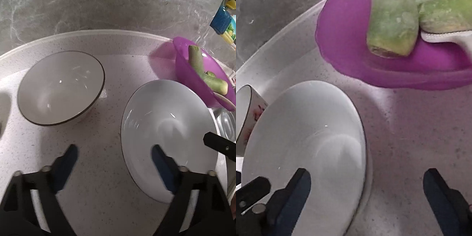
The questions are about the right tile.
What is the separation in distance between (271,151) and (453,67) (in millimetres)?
214

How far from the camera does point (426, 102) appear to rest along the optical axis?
6.35 inches

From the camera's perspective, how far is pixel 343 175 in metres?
0.18

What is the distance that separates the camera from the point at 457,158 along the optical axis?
0.13m

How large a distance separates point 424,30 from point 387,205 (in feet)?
0.52

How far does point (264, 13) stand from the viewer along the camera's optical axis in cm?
23.1

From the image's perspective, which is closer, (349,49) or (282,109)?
(349,49)

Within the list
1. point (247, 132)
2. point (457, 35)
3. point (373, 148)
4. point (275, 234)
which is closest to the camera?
point (275, 234)

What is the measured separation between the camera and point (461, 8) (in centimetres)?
11.3

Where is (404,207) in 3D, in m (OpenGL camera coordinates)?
(0.040, -0.072, -0.137)

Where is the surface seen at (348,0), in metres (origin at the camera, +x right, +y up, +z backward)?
(-0.007, 0.121, -0.169)

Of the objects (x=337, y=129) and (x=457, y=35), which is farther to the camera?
(x=337, y=129)

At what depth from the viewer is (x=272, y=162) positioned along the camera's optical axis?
0.662ft

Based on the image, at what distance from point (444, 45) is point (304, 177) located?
172 mm

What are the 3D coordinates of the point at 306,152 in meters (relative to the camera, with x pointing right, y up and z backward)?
(-0.055, -0.039, -0.210)

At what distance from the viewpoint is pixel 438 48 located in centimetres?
16.7

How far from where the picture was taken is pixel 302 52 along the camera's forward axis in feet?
0.97

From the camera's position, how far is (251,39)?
26.7 centimetres

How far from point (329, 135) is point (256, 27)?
0.21 meters

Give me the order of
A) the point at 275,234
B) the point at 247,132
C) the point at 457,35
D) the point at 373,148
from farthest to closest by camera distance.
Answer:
the point at 247,132, the point at 373,148, the point at 457,35, the point at 275,234

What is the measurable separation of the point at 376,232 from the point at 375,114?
0.11 m

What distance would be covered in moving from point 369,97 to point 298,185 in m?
0.13

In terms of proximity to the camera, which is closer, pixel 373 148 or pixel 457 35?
pixel 457 35
